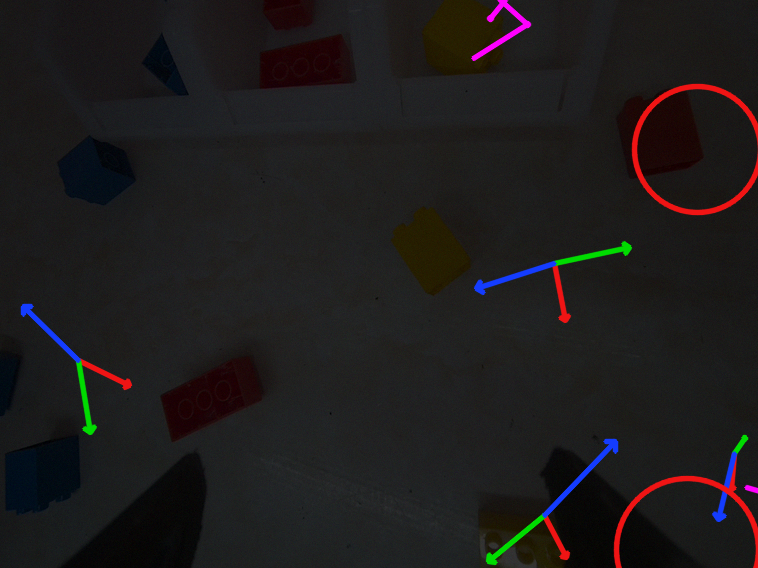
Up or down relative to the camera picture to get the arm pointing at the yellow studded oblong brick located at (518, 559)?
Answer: down
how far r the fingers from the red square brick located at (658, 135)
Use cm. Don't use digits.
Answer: twenty-three centimetres
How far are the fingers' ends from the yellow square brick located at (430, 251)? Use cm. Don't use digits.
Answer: fourteen centimetres
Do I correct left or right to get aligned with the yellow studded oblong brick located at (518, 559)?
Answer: right
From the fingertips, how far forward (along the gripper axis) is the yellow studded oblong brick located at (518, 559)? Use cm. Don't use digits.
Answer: five centimetres
